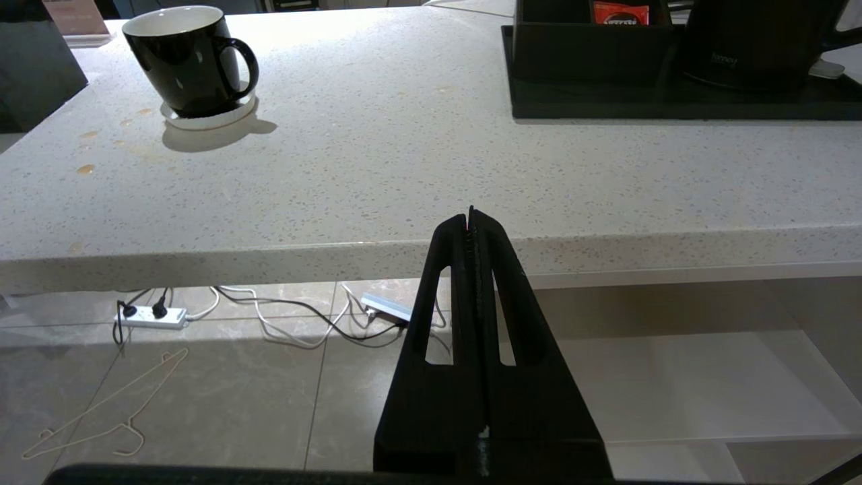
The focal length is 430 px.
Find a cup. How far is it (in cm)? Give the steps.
Position in the image: (185, 61)
Opposite edges: (152, 86), (242, 41)
Span in the image = √((242 - 152)² + (86 - 41)²) = 101 px
True span ≈ 10.0 cm
Distance = focal length × true span / span in the image = 430 × 10.0 / 101 = 42.6 cm
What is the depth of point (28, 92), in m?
0.484
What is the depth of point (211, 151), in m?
0.414
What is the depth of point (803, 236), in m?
0.306
